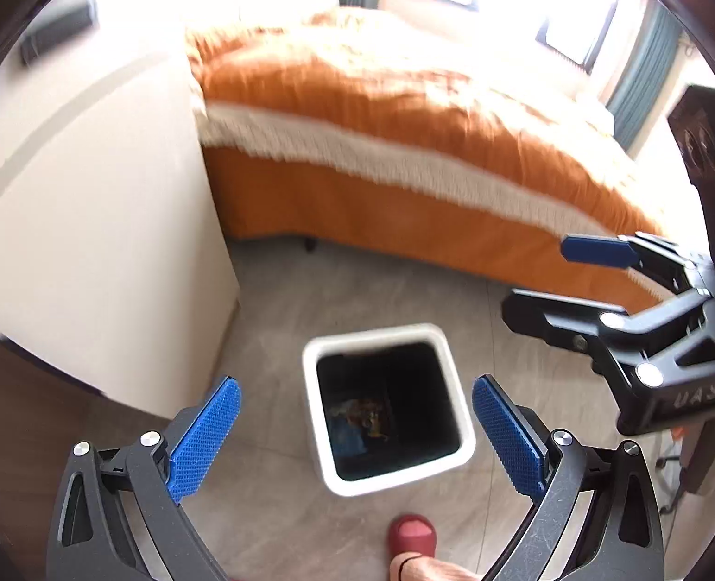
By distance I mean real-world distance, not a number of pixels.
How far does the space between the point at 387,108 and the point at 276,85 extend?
0.625ft

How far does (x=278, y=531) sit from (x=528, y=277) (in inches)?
33.91

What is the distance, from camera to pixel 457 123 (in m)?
0.402

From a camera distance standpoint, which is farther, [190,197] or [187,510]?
[187,510]

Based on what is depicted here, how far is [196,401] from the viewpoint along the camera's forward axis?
17.91 inches

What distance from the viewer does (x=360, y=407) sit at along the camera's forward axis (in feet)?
1.798

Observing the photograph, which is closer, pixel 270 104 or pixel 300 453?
pixel 270 104

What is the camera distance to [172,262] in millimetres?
320

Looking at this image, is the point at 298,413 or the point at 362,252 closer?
the point at 298,413

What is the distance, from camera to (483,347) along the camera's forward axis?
73.8 cm

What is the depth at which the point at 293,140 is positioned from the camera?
0.441 meters

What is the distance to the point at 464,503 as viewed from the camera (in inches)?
19.97

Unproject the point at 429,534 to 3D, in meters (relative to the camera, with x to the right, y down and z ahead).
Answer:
(0.157, 0.519, 0.429)

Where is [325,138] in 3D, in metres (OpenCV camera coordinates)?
(-0.053, -0.259, 0.436)

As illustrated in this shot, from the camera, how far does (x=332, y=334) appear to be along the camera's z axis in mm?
696

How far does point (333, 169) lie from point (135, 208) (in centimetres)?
35.7

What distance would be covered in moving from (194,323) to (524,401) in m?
0.829
